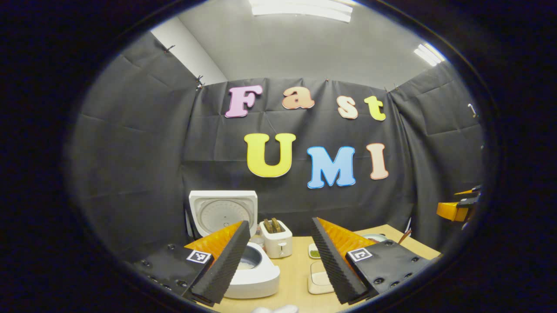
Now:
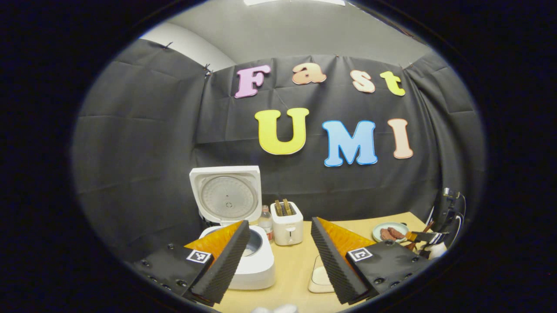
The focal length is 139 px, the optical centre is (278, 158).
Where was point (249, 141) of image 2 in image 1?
[238, 163]
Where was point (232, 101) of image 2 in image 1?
[222, 119]
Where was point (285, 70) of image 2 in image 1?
[276, 93]
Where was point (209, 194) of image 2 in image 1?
[207, 215]
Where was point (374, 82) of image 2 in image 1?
[358, 108]
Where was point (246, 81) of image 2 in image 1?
[238, 101]
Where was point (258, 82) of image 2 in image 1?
[249, 103]
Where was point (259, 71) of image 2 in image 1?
[251, 91]
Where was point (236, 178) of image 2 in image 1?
[234, 202]
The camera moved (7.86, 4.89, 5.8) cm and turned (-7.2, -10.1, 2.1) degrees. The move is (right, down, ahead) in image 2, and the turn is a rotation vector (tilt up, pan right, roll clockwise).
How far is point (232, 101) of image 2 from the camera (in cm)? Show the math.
In image 1: (222, 119)
Lens distortion: too large to triangulate
Depth by eye ≈ 96.8 cm
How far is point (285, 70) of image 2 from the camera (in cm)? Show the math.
In image 1: (276, 93)
Lens distortion: too large to triangulate
Depth by eye ≈ 90.2 cm
